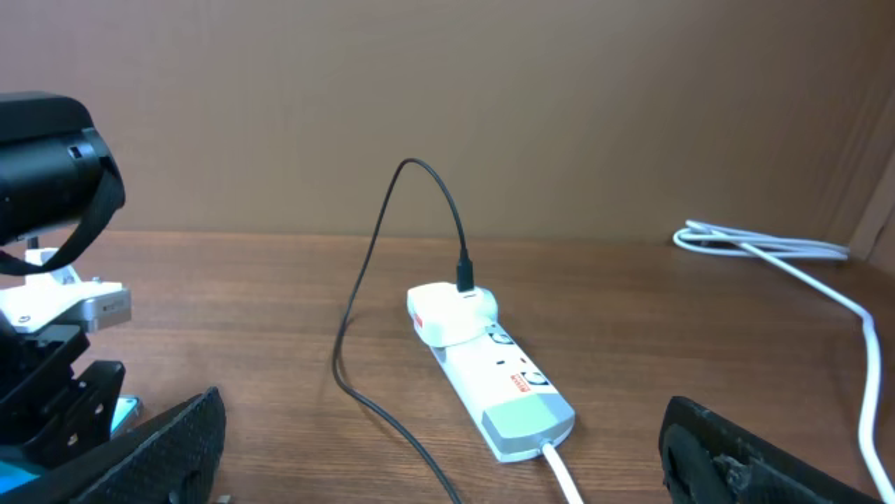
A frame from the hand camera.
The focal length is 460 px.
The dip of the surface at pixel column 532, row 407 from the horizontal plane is 4 deg.
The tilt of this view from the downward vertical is 65 deg.
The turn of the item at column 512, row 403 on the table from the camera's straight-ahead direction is 27 deg.
